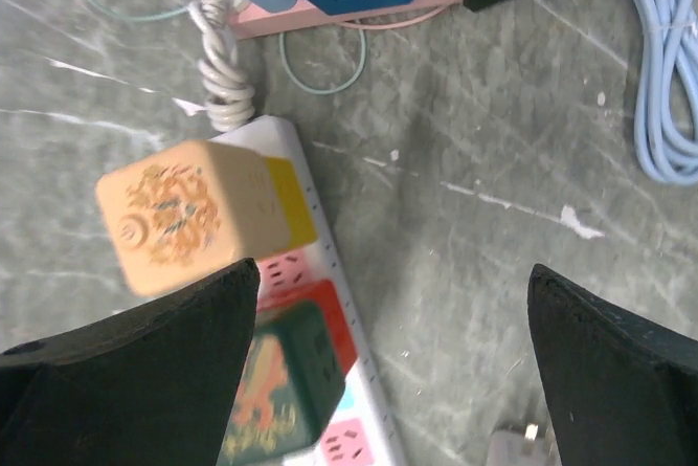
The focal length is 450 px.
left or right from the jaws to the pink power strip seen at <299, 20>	Left
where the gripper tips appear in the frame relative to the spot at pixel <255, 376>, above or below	Above
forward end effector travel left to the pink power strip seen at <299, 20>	0.20 m
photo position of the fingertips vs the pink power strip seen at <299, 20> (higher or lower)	Lower
